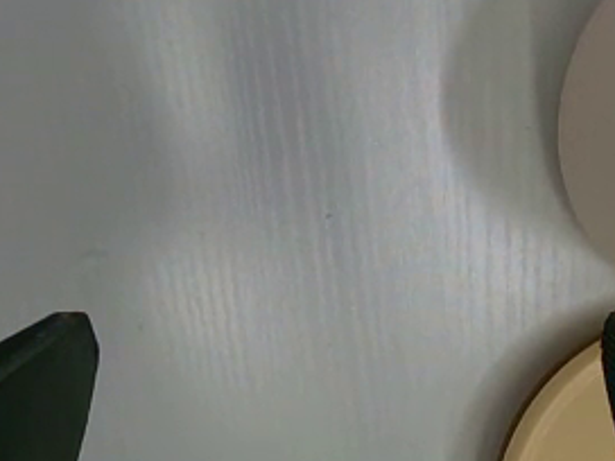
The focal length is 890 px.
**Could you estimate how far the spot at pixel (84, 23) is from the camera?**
223 millimetres

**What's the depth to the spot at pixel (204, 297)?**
247 millimetres

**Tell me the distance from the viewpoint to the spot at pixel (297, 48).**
238 millimetres

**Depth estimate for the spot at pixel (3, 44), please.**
220 millimetres

